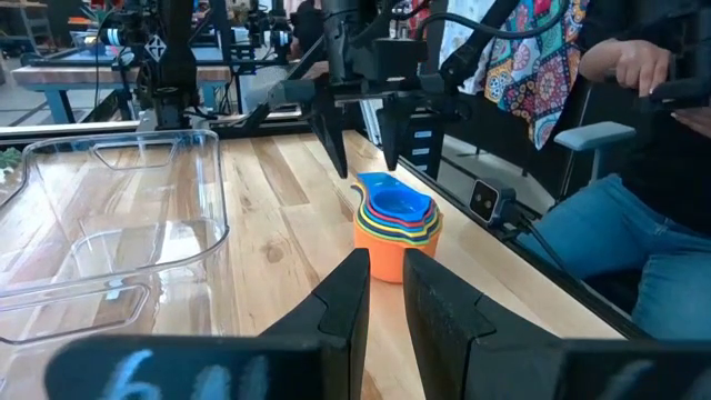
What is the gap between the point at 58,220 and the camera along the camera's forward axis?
16.53 inches

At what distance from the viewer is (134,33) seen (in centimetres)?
141.3

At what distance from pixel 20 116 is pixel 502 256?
15.622 ft

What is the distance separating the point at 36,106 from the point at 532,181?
4.845 m

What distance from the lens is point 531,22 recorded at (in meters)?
2.424

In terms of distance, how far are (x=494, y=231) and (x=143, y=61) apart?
634 millimetres

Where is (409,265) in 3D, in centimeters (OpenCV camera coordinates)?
(1.4, 1.6, 9.6)

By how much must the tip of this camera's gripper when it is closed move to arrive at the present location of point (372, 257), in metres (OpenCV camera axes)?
(0.003, 0.031, 0.225)

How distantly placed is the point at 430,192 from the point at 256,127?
1.271ft

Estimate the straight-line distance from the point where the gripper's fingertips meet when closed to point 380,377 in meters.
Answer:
0.178

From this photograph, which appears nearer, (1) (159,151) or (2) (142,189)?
(2) (142,189)

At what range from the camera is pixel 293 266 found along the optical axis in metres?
0.363

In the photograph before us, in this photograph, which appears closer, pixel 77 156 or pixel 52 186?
pixel 52 186

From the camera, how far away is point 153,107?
663mm

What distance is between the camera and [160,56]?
0.593 metres

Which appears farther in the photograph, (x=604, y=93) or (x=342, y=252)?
(x=604, y=93)

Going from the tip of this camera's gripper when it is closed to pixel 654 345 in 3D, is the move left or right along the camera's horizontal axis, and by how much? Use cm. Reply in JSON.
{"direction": "right", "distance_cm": 2.0}

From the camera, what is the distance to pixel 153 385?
0.036 m

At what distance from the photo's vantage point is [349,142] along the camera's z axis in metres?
0.715

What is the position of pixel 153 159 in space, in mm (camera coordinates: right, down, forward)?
(-344, -74, 603)

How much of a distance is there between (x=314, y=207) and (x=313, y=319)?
1.356 ft

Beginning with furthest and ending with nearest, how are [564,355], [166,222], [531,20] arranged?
[531,20] > [166,222] > [564,355]

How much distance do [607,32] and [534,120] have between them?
663 mm

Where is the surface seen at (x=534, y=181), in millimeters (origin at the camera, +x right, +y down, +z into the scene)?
(1268, -154, 2568)

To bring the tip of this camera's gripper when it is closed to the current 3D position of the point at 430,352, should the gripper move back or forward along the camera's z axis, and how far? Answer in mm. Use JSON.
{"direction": "back", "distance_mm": 30}

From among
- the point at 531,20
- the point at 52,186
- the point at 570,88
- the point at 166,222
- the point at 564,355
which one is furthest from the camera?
the point at 531,20

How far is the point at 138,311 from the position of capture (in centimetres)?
29.9
